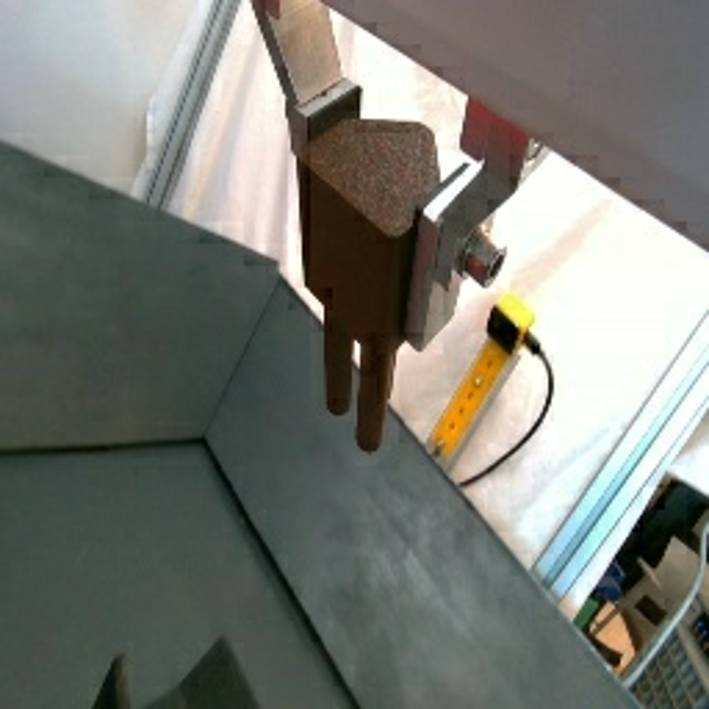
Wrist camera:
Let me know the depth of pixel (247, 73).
88.7 centimetres

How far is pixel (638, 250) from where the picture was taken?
56.8 centimetres

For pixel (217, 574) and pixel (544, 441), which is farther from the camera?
pixel (544, 441)

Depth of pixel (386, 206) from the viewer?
11.5 centimetres

